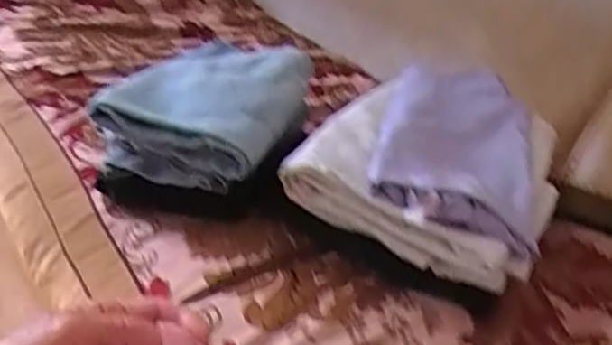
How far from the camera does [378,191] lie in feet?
1.806

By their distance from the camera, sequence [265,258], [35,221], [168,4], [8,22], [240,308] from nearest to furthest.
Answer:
[240,308]
[265,258]
[35,221]
[8,22]
[168,4]

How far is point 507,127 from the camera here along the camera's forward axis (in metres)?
0.672

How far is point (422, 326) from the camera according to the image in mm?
525

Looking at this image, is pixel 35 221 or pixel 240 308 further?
pixel 35 221

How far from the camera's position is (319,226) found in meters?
0.620

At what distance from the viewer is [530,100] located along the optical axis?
883mm

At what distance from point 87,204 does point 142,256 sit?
11.4cm

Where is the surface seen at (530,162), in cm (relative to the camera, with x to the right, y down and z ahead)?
(22.9, -1.1, 64.2)

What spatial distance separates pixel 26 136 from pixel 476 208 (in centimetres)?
58.3

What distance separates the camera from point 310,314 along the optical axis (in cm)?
51.9

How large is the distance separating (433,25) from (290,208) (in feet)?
2.530

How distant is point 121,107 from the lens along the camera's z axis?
0.606 meters

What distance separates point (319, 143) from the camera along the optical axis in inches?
24.54

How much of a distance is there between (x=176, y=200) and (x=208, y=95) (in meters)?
0.141

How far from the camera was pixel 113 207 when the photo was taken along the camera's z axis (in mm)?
648

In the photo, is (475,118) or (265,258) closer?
(265,258)

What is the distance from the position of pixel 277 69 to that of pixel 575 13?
0.426m

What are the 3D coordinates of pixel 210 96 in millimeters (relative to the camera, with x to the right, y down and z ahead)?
(-106, -85, 703)

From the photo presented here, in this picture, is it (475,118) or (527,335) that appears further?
(475,118)

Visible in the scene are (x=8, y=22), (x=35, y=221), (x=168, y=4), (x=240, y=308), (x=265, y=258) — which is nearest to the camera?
(x=240, y=308)

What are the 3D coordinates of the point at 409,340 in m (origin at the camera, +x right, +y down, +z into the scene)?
(0.083, 0.135, 0.508)

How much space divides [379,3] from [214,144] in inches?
32.72
